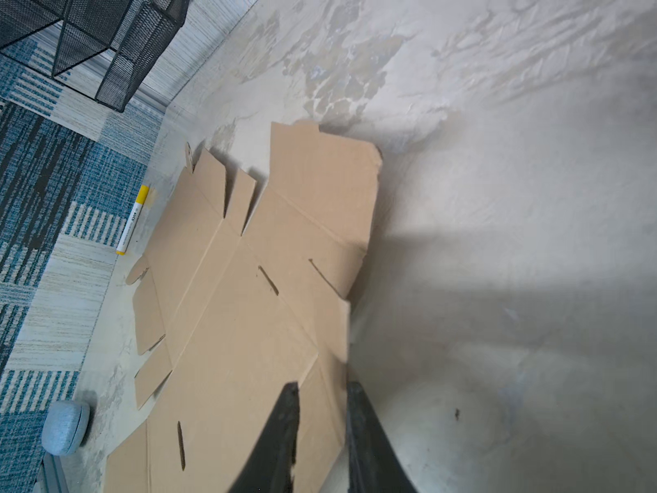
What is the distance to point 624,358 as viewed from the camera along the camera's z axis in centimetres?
9.1

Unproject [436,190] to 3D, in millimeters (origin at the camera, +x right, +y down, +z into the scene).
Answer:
(57, -28, 148)

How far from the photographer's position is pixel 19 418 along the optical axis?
521 millimetres

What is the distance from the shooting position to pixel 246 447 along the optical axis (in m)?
0.180

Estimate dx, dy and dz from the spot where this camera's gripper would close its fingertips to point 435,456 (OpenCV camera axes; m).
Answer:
(0.046, 0.031, 0.021)

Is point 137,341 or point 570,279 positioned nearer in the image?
point 570,279

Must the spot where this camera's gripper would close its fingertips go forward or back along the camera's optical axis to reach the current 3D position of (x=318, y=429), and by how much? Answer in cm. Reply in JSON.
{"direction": "forward", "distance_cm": 5.6}

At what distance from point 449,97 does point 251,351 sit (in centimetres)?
20.3

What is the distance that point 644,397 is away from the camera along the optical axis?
86 millimetres

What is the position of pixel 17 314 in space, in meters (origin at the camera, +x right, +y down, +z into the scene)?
(-0.611, 0.123, 0.525)

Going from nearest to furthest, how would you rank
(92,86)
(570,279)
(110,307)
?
(570,279) → (110,307) → (92,86)

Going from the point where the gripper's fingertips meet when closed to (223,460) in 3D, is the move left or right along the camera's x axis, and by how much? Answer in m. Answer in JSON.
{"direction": "left", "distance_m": 0.071}

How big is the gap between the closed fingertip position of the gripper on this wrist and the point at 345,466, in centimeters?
6.8

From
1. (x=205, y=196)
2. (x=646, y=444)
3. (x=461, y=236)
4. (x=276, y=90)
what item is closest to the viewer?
(x=646, y=444)

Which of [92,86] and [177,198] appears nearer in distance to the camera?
[177,198]

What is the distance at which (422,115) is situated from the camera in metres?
0.167

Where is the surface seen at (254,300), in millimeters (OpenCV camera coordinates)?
(-59, 40, 219)

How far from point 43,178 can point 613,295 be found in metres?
0.856

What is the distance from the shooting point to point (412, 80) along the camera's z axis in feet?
0.593

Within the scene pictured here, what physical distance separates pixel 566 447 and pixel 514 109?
5.11 inches

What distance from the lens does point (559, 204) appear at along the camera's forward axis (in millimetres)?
113

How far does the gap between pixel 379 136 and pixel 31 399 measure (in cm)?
79.4

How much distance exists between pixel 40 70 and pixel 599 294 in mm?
931

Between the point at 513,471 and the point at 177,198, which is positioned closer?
the point at 513,471

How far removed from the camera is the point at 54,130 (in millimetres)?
584

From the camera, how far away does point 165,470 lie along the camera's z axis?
22.8cm

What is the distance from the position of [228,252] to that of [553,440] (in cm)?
25.3
